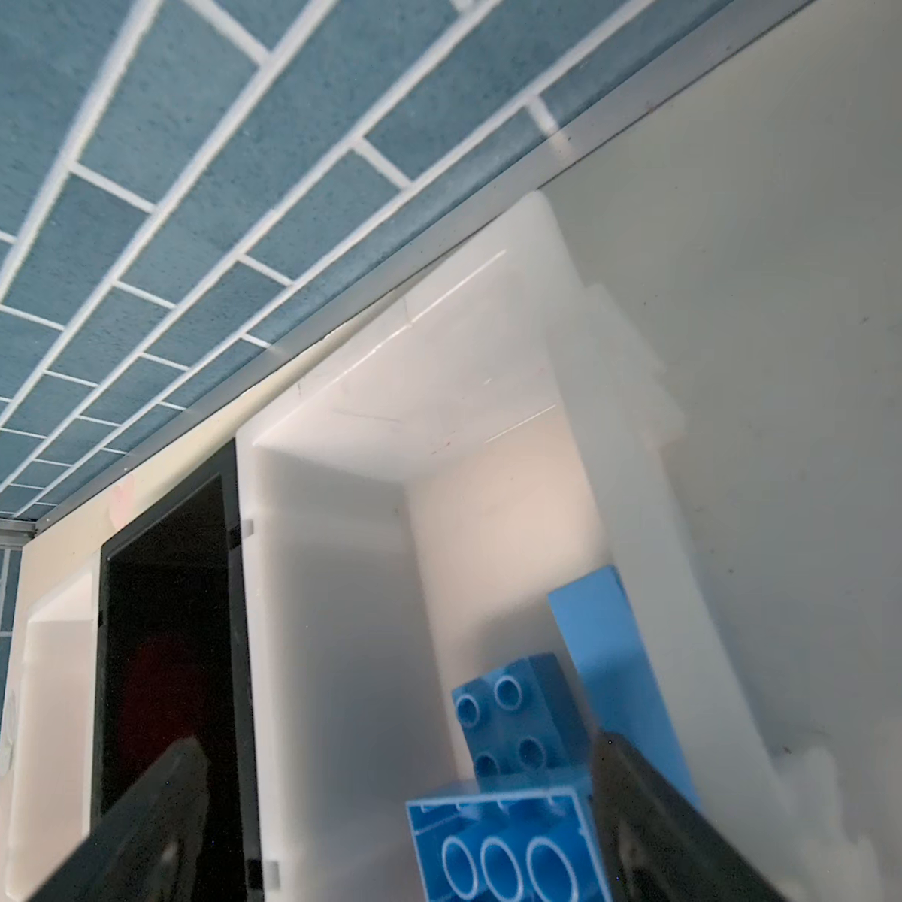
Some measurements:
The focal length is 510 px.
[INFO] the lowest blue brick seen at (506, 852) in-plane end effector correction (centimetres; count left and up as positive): (-3.0, -5.0)
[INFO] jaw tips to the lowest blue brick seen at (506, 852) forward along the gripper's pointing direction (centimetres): 1.1
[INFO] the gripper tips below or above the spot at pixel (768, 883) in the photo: above
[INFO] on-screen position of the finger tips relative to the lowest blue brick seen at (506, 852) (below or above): above
